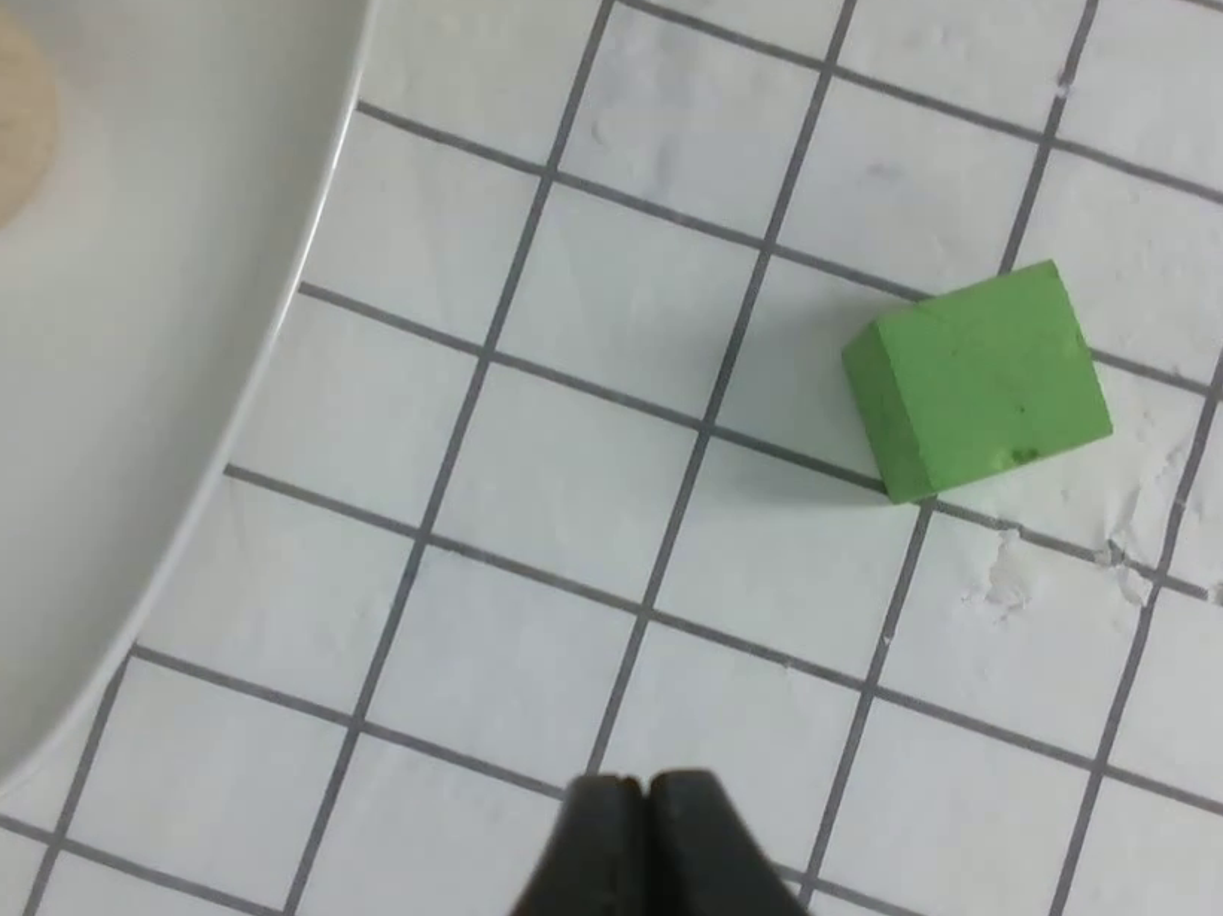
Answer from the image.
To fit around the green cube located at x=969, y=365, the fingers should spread 4.4 centimeters.
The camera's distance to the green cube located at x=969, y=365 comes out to 24.8 centimeters.
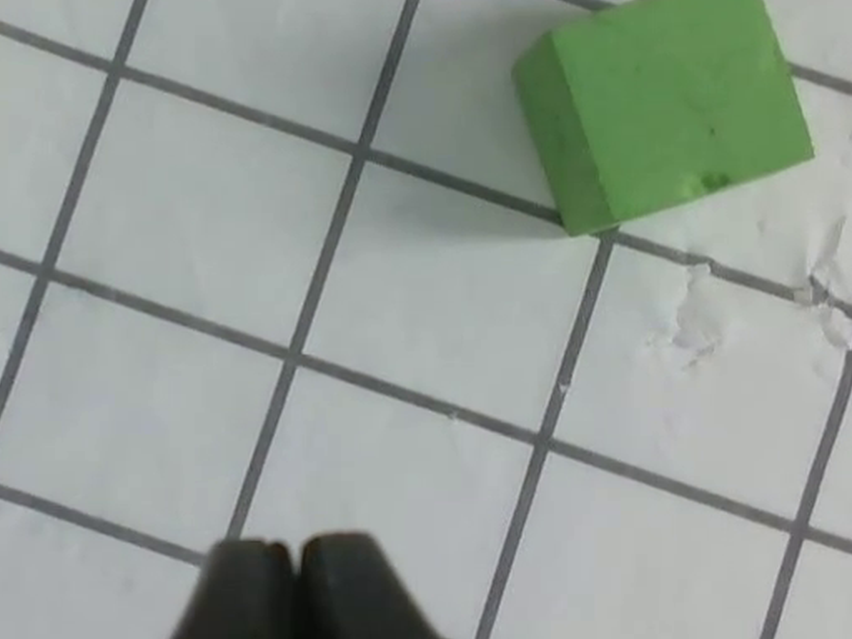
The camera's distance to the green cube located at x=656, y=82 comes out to 24.8 centimeters.
